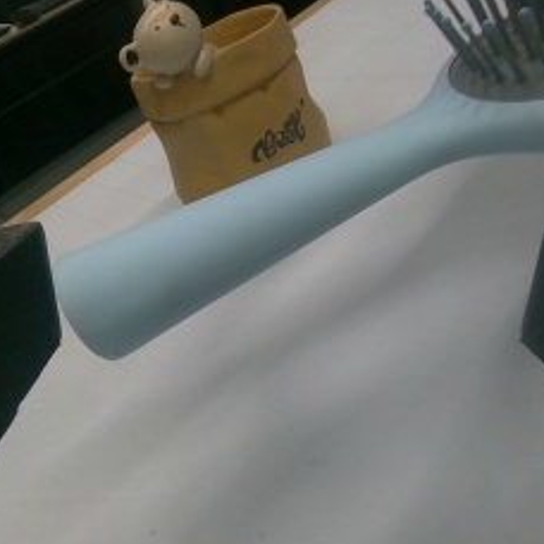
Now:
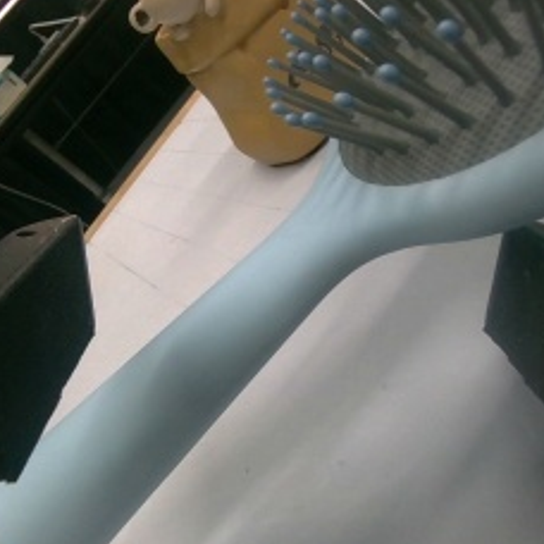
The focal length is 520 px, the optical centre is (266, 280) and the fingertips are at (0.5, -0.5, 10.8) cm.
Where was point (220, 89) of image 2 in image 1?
[183, 143]
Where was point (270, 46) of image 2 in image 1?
[244, 119]
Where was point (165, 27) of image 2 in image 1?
[148, 72]
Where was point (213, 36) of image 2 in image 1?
[193, 95]
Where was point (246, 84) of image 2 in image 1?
[211, 146]
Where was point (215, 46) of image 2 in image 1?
[192, 104]
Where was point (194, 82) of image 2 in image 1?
[154, 129]
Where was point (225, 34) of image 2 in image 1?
[205, 96]
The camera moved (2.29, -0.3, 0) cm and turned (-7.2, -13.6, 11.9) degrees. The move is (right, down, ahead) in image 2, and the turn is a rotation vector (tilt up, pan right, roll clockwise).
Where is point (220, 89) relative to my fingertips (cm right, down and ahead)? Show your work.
Match in image 1: (183, 143)
Lens distortion: small
With the camera's turn undone = (183, 143) rotated by (7.2, 13.6, -11.9) degrees = (272, 81)
Shift in x = 272 - 220 = 52 px
Pixels from centre = 272 - 266 = 6 px
Depth = (focal length * move right - pixels from centre * move ahead) / shift = (520 * 2.29 - 6 * 0) / 52 = (1190.8 - 0) / 52 = 1190.8 / 52 = 22.9 cm
Right of the camera = (x - centre x) * depth / focal length = (220 - 266) * 22.9 / 520 = -2.0 cm
Down from the camera = (y - centre y) * depth / focal length = (89 - 280) * 22.9 / 520 = -8.4 cm
From the fingertips = (right, down, depth) - fingertips = (-2.0, -8.4, 22.9) - (0.5, -0.5, 10.8) = (-2.5, -7.9, 12.1) cm
Between the fingers? no
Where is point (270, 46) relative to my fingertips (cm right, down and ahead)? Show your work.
Match in image 1: (244, 119)
Lens distortion: small
With the camera's turn undone = (244, 119) rotated by (7.2, 13.6, -11.9) degrees = (328, 38)
Shift in x = 328 - 270 = 58 px
Pixels from centre = 328 - 266 = 62 px
Depth = (focal length * move right - pixels from centre * move ahead) / shift = (520 * 2.29 - 62 * 0) / 58 = (1190.8 - 0) / 58 = 1190.8 / 58 = 20.5 cm
Right of the camera = (x - centre x) * depth / focal length = (270 - 266) * 20.5 / 520 = 0.2 cm
Down from the camera = (y - centre y) * depth / focal length = (46 - 280) * 20.5 / 520 = -9.2 cm
From the fingertips = (right, down, depth) - fingertips = (0.2, -9.2, 20.5) - (0.5, -0.5, 10.8) = (-0.3, -8.7, 9.7) cm
Between the fingers? no
